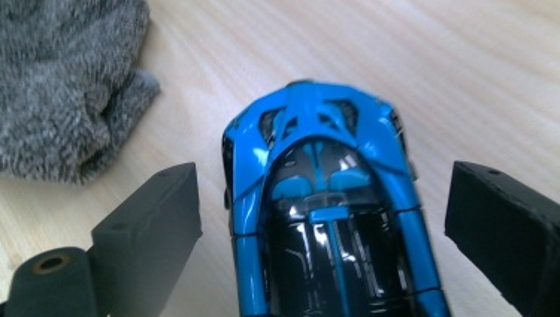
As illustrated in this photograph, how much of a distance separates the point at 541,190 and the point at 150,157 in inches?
6.51

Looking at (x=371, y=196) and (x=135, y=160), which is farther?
(x=135, y=160)

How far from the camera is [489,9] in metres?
0.16

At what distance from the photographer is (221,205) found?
0.14 metres

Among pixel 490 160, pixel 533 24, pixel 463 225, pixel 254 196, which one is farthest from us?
pixel 533 24

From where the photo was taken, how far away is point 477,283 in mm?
114

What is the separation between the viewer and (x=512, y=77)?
14.5cm

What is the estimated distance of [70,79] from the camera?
0.417 ft

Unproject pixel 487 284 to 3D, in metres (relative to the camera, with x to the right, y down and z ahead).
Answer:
(0.075, 0.046, 0.114)

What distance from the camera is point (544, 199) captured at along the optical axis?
6.8 centimetres

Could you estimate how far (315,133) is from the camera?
4.44 inches

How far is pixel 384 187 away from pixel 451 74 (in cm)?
8.1

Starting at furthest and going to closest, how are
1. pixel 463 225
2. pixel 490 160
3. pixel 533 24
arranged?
1. pixel 533 24
2. pixel 490 160
3. pixel 463 225

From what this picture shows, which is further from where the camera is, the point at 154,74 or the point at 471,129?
the point at 154,74

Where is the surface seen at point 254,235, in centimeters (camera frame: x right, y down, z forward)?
(-0.8, 2.5, 10.6)

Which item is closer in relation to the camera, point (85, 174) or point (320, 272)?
point (320, 272)

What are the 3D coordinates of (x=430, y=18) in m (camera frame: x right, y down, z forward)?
(0.077, -0.071, 0.162)

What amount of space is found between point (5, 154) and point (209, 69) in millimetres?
89

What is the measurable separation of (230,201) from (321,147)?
0.04 meters

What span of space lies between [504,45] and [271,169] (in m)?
0.13

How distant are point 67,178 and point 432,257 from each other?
131mm

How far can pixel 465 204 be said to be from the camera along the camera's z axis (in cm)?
8.5

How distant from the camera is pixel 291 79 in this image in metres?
0.16
